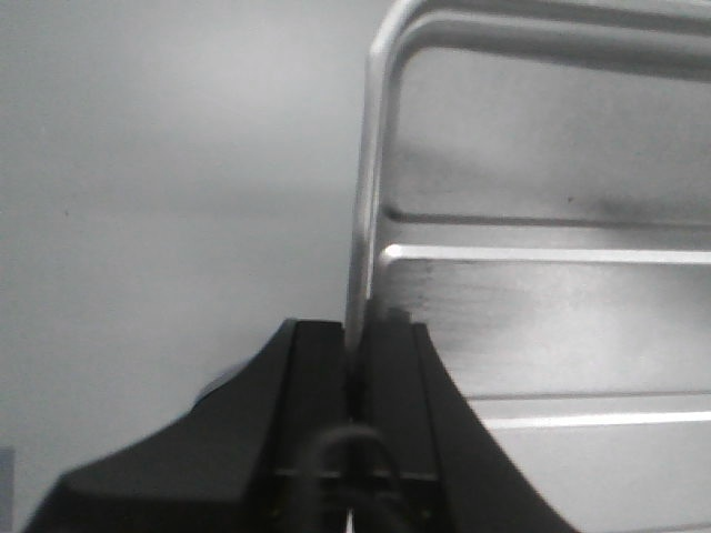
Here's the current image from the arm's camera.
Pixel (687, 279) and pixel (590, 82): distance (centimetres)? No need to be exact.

7cm

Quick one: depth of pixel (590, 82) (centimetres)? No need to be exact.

15cm

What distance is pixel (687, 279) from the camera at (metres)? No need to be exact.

0.17m

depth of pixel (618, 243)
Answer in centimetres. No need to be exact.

16cm

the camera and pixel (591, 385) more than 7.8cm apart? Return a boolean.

true

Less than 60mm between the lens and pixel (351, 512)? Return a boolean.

false

